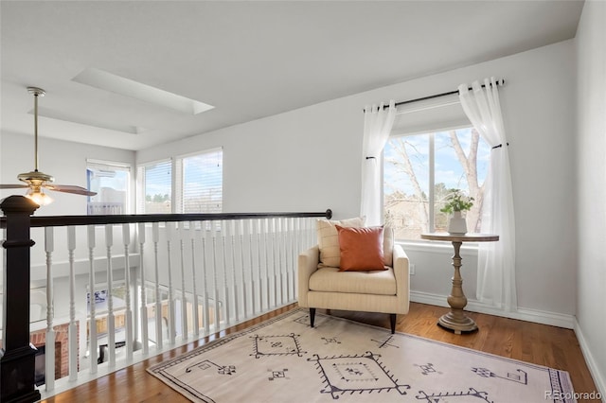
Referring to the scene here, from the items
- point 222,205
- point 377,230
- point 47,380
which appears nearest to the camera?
point 47,380

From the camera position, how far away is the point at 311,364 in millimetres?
1979

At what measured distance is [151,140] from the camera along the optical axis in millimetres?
6000

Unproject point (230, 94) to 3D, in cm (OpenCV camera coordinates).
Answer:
(-84, -125, 374)

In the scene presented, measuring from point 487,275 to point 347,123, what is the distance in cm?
216

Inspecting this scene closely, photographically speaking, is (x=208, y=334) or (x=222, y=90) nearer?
(x=208, y=334)

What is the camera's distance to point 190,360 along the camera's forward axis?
2025 millimetres

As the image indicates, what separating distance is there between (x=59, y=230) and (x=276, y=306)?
479 centimetres

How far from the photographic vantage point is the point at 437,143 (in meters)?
3.32

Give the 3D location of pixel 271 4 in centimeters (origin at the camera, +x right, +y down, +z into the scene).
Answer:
(-21, -132, 214)

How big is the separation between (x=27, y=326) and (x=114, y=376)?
644 millimetres

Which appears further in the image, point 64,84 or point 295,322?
point 64,84

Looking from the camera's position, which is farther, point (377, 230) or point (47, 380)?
point (377, 230)

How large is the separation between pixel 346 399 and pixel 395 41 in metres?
2.57

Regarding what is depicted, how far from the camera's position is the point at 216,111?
4.38 m

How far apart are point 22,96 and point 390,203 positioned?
4395 mm

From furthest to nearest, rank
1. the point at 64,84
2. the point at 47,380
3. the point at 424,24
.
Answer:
1. the point at 64,84
2. the point at 424,24
3. the point at 47,380

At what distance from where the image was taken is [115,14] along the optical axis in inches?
87.6

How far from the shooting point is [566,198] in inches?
102

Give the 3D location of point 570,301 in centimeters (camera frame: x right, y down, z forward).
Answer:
(214, 80, 256)

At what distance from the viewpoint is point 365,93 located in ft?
12.1

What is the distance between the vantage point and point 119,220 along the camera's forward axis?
183 centimetres

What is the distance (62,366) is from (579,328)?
6.77 m
